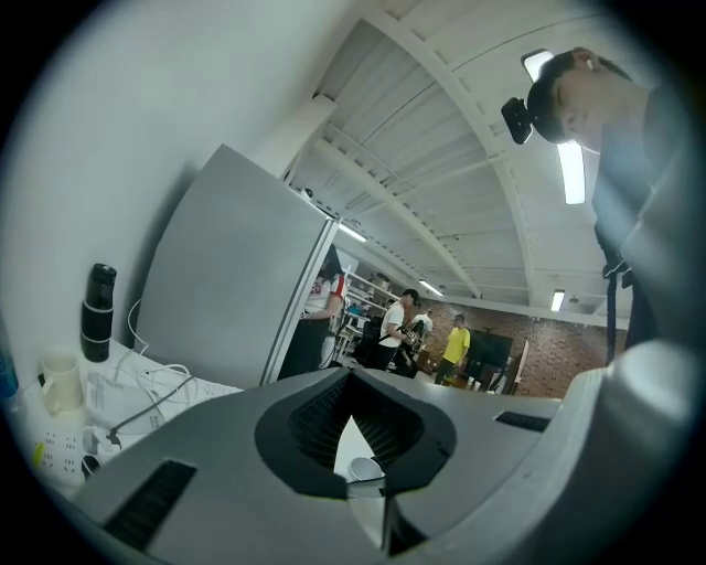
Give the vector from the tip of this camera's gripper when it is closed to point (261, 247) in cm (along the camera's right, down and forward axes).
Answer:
(-32.0, -17.6, 42.7)

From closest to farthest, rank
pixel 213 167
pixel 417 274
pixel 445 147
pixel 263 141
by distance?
pixel 213 167 < pixel 263 141 < pixel 445 147 < pixel 417 274

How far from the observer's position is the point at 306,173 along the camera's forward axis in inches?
98.27

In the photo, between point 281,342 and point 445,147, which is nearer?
point 281,342

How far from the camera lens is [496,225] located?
1.852 meters

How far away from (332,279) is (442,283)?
4484mm

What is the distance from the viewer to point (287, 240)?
1.922 feet

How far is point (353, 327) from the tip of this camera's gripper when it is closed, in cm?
360.9

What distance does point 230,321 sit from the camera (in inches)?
19.87

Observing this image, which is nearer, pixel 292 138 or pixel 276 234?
pixel 276 234

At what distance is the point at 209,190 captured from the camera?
1.295ft

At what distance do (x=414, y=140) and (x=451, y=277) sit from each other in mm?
3759

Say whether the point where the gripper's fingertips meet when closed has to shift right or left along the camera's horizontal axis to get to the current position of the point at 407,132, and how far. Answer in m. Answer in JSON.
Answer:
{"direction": "right", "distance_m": 0.548}

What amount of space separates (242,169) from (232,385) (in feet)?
2.614

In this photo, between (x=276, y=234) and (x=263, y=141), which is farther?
(x=263, y=141)

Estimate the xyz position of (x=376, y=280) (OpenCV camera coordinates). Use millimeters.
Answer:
(631, -55, 4208)

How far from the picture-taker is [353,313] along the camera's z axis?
12.242 ft

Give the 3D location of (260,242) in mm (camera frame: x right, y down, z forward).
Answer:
(-314, -141, 531)

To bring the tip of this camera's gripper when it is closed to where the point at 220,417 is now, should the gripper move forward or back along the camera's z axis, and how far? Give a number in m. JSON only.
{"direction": "back", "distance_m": 0.056}

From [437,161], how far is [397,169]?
0.501 m

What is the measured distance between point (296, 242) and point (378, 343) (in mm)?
1815

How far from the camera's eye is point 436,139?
4.039 ft

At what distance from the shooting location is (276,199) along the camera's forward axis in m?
0.537

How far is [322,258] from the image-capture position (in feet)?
2.193

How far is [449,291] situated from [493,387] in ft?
9.970

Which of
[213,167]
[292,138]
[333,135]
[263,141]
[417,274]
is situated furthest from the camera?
[417,274]

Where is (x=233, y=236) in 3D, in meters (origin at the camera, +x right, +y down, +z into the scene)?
(-0.388, -0.152, 0.474)
